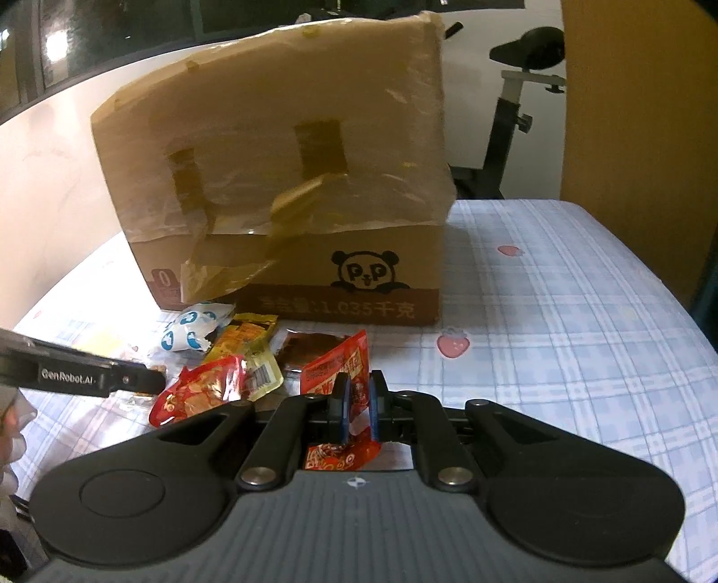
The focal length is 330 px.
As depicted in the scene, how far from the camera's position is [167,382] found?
0.228 metres

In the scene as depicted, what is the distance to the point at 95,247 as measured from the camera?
920mm

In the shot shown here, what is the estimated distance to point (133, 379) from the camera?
0.186 m

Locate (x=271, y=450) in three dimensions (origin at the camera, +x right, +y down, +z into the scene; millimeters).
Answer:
(-18, 33, 65)

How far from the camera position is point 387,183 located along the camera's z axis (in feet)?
0.627

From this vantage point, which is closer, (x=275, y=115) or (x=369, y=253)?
(x=275, y=115)

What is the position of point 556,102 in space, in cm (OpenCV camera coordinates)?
(64.4, -61.6, 77.6)

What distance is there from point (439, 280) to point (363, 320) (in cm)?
7.0

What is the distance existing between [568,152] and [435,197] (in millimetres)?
436

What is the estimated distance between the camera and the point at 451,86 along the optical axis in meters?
1.026

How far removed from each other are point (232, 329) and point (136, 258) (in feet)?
0.454

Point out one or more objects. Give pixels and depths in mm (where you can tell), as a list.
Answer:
- red pouch [339,366]
- taped cardboard box [287,179]: 204 mm

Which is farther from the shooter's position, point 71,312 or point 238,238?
point 71,312

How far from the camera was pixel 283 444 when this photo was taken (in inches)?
2.68

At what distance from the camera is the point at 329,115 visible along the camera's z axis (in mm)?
172

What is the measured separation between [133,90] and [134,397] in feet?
0.810

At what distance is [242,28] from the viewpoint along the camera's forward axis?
3.360ft

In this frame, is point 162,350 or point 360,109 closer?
point 360,109
